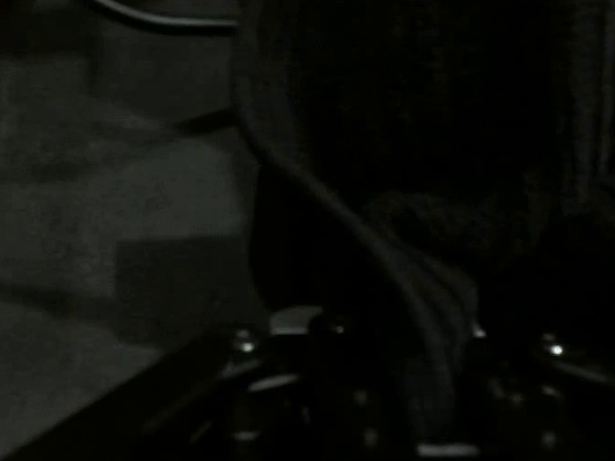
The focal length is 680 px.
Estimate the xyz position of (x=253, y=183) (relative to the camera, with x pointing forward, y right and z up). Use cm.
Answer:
(19.0, -1.5, 1.3)

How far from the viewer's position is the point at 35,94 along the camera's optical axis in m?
0.20

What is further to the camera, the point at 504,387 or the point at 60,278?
the point at 60,278

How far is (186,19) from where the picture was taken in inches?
7.28

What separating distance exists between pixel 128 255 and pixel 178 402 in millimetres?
101

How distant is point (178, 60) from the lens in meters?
0.19

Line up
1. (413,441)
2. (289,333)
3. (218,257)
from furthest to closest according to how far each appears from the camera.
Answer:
(218,257), (289,333), (413,441)

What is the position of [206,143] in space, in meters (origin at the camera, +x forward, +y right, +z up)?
(0.192, -0.029, 0.025)

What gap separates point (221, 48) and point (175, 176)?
0.04 m

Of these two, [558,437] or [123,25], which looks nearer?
[558,437]

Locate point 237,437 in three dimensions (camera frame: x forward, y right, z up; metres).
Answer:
(0.122, -0.013, -0.038)

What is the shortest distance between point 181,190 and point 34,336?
65 millimetres

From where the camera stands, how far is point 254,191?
0.622 feet

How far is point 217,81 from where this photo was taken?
192mm

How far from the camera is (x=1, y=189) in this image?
0.661 feet

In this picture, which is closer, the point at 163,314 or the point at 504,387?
the point at 504,387

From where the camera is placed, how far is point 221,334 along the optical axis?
0.400ft

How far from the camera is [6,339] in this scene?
0.20 m

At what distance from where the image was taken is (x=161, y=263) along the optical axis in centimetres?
19.4

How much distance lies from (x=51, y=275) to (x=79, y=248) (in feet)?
0.04

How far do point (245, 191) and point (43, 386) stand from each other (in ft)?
0.28

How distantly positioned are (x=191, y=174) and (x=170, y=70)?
0.03m

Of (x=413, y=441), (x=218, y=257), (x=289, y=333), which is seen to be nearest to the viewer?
(x=413, y=441)
